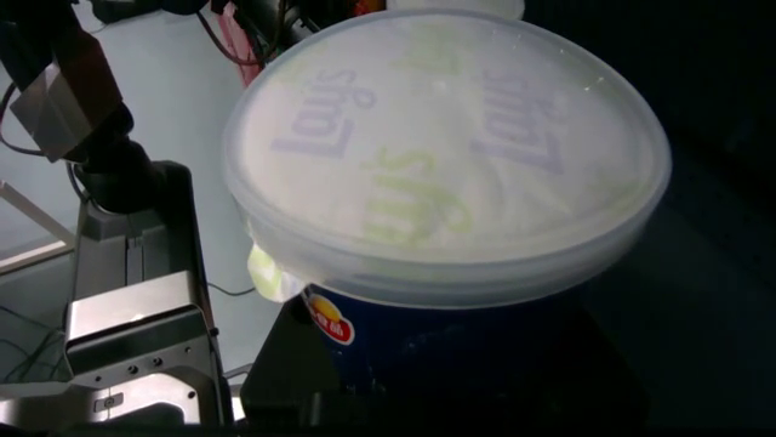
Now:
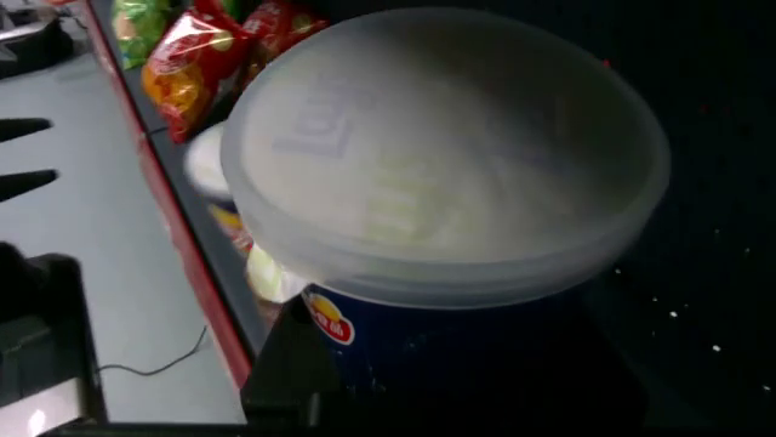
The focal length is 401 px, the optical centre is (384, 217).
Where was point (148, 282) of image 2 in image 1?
[237, 212]
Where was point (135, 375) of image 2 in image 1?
[223, 293]
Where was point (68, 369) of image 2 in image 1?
[180, 262]
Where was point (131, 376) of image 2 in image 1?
[221, 294]
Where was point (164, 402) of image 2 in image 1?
[246, 321]
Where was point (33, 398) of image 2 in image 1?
[152, 282]
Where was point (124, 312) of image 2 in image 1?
[215, 237]
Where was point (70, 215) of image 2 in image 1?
[173, 145]
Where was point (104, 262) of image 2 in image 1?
[200, 191]
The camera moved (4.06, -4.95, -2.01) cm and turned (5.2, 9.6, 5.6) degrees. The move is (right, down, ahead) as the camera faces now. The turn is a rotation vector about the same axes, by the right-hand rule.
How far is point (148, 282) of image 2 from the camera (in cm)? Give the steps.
Same point in image 1: (237, 212)
Lens distortion: small
Without the rotation = (237, 212) rotated by (-5.2, -9.6, -5.6) degrees = (156, 269)
Parallax in y = 269 - 282 = -13 px
Pixels from centre = 269 - 217 = 52 px
Depth = (focal length * move down - pixels from centre * move ahead) / parallax = (401 * (-4.95) - 52 * (-2.01)) / (-13) = (-1984.95 - (-104.52)) / (-13) = -1880.43 / (-13) = 144.6 cm
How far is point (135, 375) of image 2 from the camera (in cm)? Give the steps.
Same point in image 1: (223, 293)
Lens distortion: small
Without the rotation = (223, 293) rotated by (-5.2, -9.6, -5.6) degrees = (145, 361)
Parallax in y = 361 - 375 = -14 px
Pixels from centre = 361 - 217 = 144 px
Depth = (focal length * move down - pixels from centre * move ahead) / parallax = (401 * (-4.95) - 144 * (-2.01)) / (-14) = (-1984.95 - (-289.44)) / (-14) = -1695.51 / (-14) = 121.1 cm
